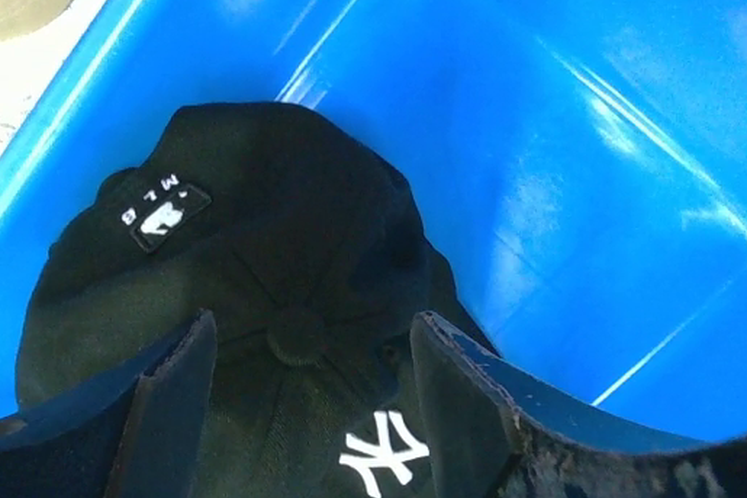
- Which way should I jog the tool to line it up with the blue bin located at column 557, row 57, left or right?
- right
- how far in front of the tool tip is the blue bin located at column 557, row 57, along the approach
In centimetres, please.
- 16.8 cm
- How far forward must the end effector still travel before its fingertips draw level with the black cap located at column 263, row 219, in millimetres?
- 40 mm
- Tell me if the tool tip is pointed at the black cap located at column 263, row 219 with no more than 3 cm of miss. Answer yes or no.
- yes
